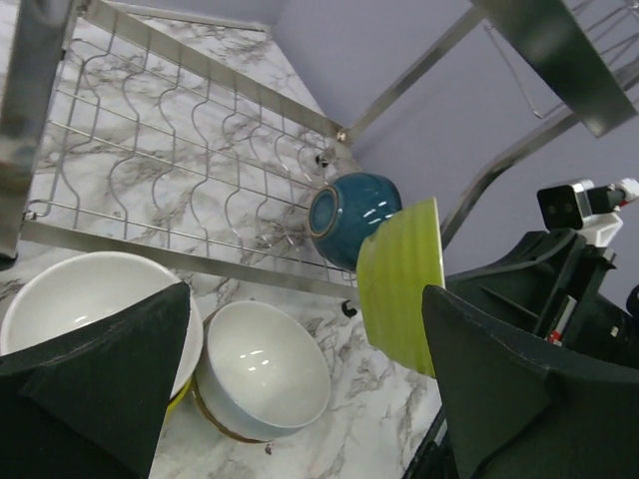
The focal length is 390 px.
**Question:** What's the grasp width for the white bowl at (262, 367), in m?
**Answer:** I'd put it at 0.111 m.

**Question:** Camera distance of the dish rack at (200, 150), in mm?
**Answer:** The dish rack at (200, 150) sits about 505 mm away.

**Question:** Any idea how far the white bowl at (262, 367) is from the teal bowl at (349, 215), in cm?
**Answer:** My estimate is 17.9 cm.

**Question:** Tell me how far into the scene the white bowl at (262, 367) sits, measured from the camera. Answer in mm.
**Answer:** Roughly 357 mm from the viewpoint.

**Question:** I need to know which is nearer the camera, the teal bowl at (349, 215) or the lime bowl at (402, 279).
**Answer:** Pretty sure it's the lime bowl.

